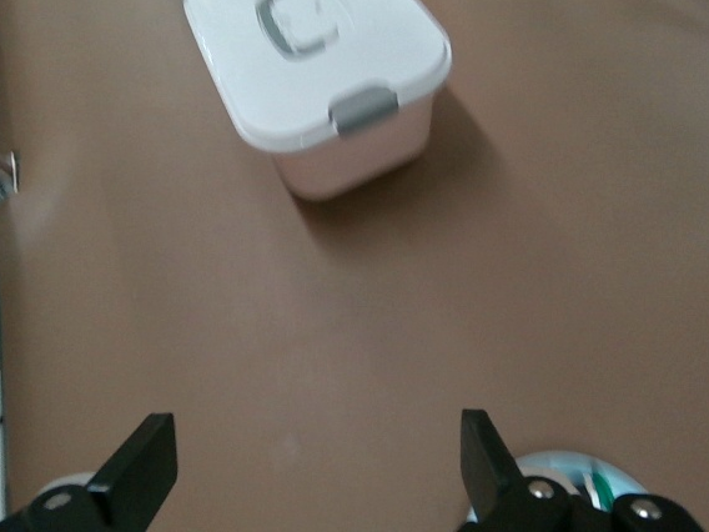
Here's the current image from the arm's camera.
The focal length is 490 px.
[request] vertical offset, wrist-cam image, gripper line to the light-blue plate @ (x=567, y=473)
A. up 17 centimetres B. down 17 centimetres
[reply] B. down 17 centimetres
[request] Robot, how far are your fingertips from the white lidded box @ (x=316, y=51)?
A. 42 centimetres B. 28 centimetres C. 65 centimetres D. 99 centimetres
[reply] A. 42 centimetres
[request] Please say if the light-blue plate @ (x=567, y=473) is on the left or right of the tool.
A. left B. right
[reply] B. right
[request] how far is the light-blue plate @ (x=567, y=473) in front of gripper along the direction its pointing
A. 44 centimetres B. 24 centimetres C. 13 centimetres
[reply] B. 24 centimetres
